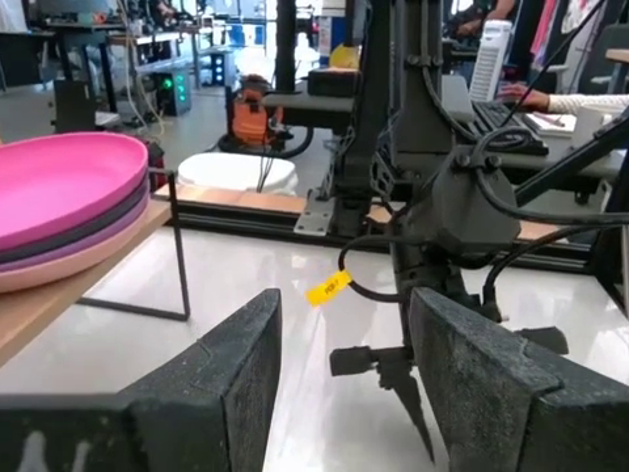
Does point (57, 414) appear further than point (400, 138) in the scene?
No

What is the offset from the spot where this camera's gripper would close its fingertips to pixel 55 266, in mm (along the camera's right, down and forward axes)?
(-174, 0, 157)

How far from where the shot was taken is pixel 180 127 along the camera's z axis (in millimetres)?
3737

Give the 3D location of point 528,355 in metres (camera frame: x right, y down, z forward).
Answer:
(0.035, 0.019, 0.069)

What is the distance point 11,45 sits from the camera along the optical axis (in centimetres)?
382.0

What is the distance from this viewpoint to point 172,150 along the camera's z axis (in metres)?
3.224

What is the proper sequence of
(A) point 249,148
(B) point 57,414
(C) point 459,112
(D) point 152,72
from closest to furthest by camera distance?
(B) point 57,414, (C) point 459,112, (A) point 249,148, (D) point 152,72

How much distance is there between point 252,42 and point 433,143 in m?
4.642

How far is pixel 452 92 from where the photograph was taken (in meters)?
1.011

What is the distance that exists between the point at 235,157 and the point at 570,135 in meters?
1.105

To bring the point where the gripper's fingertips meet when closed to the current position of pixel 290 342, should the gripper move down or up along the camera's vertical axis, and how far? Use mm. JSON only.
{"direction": "down", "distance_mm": 95}

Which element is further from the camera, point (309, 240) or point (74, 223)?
point (309, 240)

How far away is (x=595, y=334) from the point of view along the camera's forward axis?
19.01 inches

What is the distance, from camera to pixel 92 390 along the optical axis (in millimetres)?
388

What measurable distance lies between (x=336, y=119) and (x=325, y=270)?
0.436 m

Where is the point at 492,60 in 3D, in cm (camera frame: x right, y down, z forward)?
(105.6, -104.2, 254.0)

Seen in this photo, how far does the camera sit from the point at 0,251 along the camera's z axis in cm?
24.4

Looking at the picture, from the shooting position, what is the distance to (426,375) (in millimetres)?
95

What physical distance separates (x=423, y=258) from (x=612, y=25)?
3.217m

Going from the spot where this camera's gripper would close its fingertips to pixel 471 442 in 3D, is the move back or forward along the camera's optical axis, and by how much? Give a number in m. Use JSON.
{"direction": "back", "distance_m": 0.035}

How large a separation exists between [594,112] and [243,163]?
109.8cm

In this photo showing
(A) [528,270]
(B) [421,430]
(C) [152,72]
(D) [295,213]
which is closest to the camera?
(B) [421,430]

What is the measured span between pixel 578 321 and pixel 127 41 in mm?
3895

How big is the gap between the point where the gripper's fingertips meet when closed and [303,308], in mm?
405

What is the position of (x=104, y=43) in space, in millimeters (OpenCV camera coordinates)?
(-1727, -1575, 3439)

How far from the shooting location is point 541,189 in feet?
1.845
